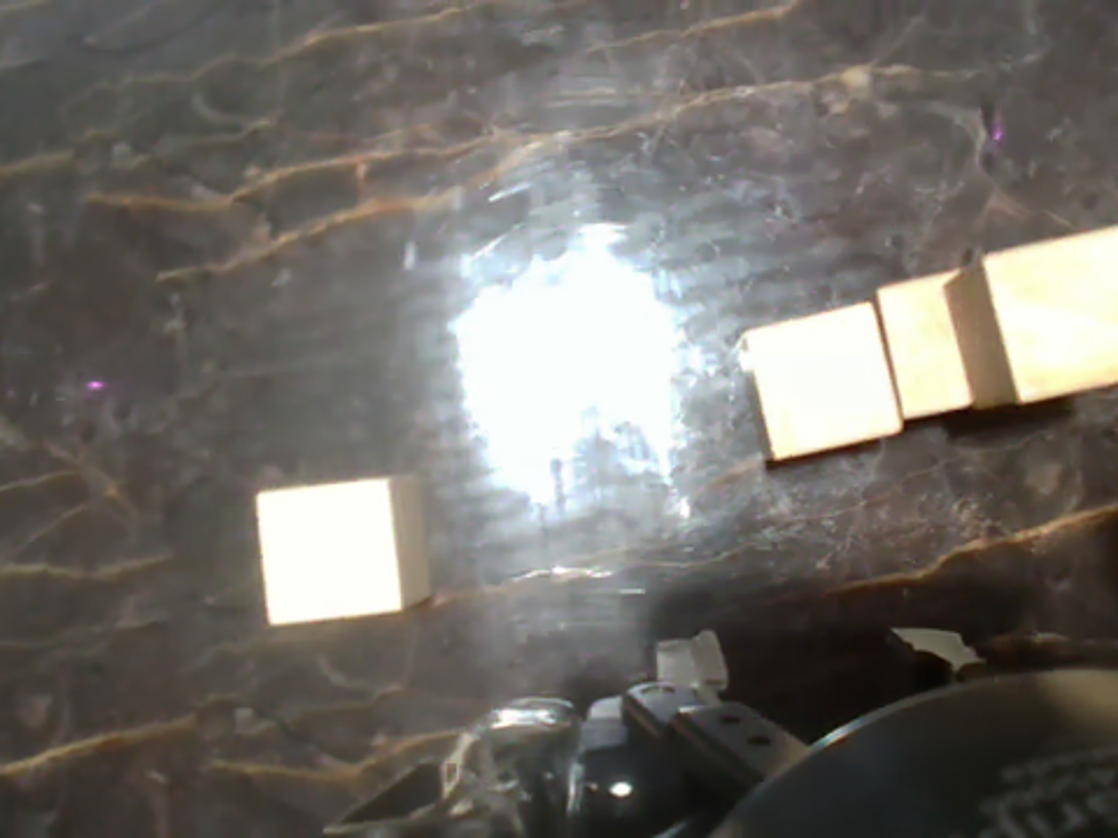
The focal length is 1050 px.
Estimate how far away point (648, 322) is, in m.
0.266
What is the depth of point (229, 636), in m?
0.264
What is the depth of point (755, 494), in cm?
26.4
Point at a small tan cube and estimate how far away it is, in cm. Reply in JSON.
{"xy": [338, 527], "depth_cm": 23.5}
